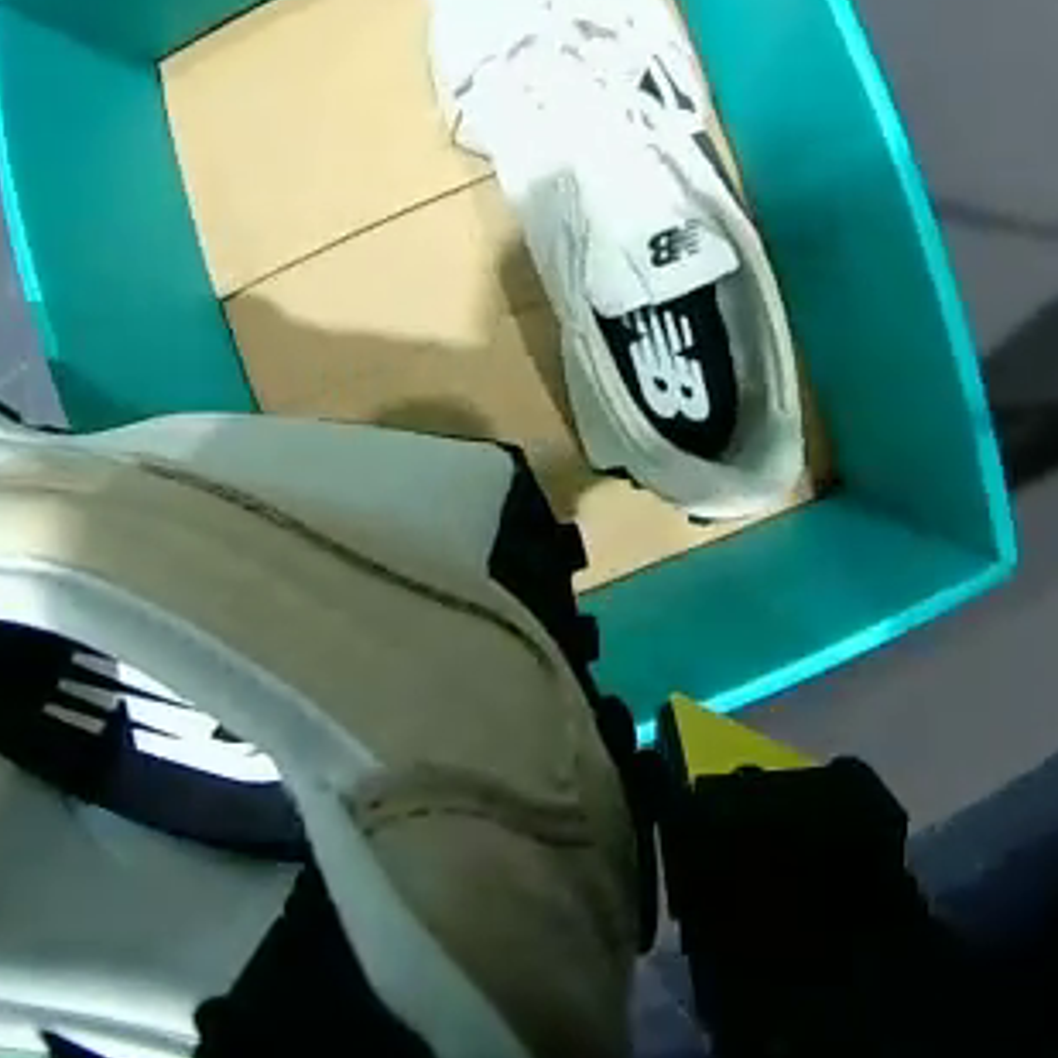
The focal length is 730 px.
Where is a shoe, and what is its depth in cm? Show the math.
Pixel: (566, 70)
Edge pixels: (526, 236), (720, 169)
Size in pixels = sqrt((720 - 526)**2 + (236 - 169)**2) = 205 px
True size ~ 7.4 cm
Distance = focal length * true size / size in pixels = 730 * 7.4 / 205 = 26.4 cm
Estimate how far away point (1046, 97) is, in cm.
35.2
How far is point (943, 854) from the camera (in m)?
1.43
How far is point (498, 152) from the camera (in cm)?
25.4
